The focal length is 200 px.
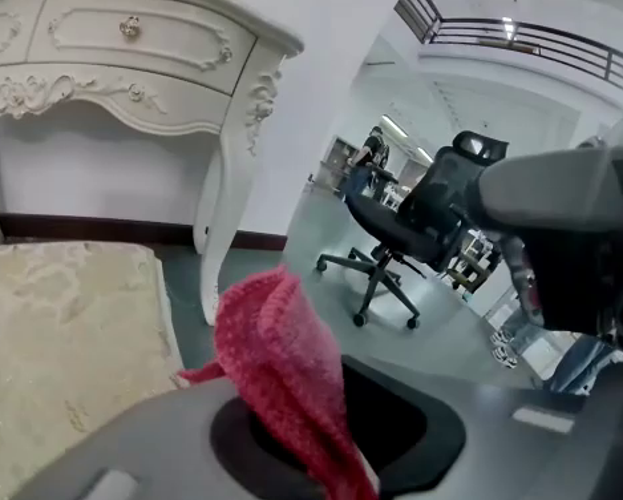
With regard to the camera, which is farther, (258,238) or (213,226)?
(258,238)

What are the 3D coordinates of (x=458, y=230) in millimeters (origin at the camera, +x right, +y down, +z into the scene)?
(632, -88, 725)

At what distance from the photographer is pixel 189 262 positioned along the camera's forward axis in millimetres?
785

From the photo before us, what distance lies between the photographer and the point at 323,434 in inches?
2.66

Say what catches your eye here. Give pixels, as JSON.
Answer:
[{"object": "red cloth", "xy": [283, 359]}, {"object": "cream cushioned seat", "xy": [25, 349]}, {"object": "white dressing table", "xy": [105, 47]}]

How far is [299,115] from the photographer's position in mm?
774

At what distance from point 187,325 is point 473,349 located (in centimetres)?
164.8

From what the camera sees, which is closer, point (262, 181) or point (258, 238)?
point (262, 181)

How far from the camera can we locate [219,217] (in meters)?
0.43

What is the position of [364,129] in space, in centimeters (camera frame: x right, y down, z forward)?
(119.4, -282.3, 415.2)

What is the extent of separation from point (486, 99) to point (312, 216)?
3.25 m

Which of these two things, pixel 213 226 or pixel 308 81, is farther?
pixel 308 81

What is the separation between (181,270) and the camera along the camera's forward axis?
731 millimetres

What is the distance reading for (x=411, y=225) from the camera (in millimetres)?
997

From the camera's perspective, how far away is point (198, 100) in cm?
28.0

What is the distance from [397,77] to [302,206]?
328.4cm

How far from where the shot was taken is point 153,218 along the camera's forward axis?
0.72m

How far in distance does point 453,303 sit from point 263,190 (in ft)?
6.26
